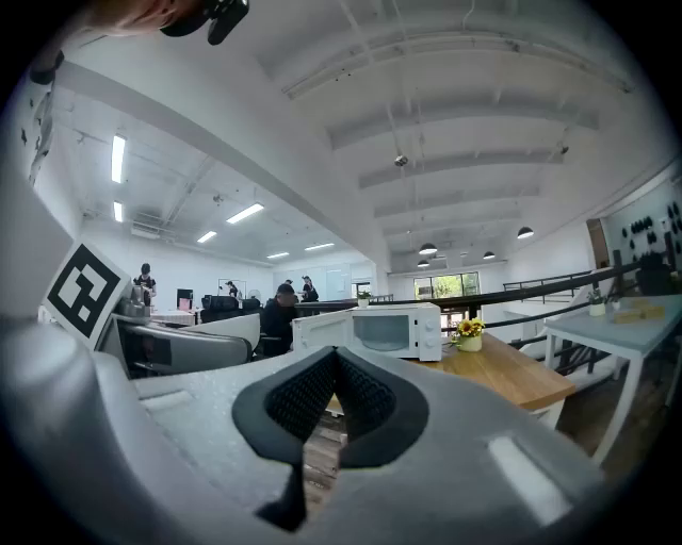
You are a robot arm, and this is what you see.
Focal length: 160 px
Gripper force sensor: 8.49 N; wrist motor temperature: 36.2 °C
**So how far is the surface at (347, 161) from the microwave at pixel (383, 330)? (Unit: m)**
roughly 3.28 m

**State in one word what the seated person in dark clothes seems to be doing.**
Working

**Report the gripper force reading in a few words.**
8.49 N

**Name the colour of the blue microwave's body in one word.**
White

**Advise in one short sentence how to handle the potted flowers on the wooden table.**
Grip the pot gently and keep it upright.

